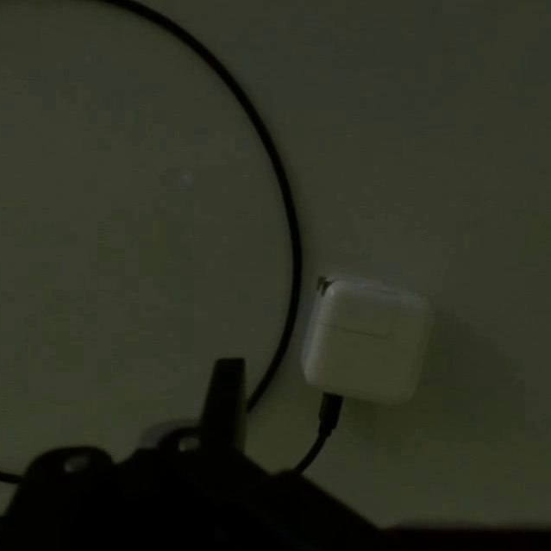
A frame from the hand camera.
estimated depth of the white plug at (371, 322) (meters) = 0.246
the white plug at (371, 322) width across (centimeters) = 4.7
